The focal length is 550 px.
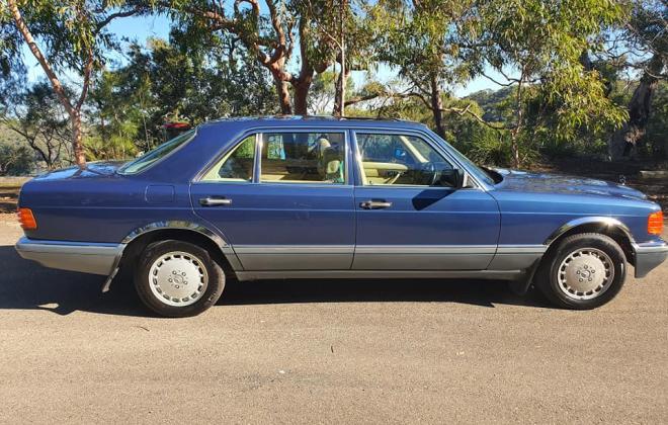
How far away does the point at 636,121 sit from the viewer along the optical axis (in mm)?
16609

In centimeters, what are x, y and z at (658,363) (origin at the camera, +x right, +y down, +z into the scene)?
(216, 101, 367)

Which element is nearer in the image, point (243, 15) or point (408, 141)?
point (408, 141)

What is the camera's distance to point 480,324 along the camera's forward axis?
4.34 m

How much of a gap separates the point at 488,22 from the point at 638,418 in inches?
257

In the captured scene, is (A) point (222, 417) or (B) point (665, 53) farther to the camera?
(B) point (665, 53)

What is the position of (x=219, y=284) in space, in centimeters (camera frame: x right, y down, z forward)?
(-92, 58, 442)

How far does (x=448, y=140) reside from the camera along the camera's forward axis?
1597 centimetres

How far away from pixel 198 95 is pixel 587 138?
1210 cm

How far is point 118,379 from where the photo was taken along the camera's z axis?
134 inches

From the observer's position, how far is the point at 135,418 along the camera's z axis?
2.97 m

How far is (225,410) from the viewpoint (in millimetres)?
3064

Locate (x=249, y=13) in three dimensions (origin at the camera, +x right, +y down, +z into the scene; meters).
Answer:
(-1.57, -3.70, 10.24)

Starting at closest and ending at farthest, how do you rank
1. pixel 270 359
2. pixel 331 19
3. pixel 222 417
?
pixel 222 417 < pixel 270 359 < pixel 331 19

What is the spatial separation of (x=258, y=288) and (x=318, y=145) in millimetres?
1574

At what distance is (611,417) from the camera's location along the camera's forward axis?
9.95 feet

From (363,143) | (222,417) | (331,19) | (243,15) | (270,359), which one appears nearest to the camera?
(222,417)

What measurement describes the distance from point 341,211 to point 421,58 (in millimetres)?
5412

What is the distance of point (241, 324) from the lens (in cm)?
432

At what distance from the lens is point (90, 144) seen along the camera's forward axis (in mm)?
14359

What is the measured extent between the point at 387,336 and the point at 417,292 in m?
1.11

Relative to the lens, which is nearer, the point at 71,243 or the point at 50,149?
the point at 71,243

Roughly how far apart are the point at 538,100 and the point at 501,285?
18.1 feet
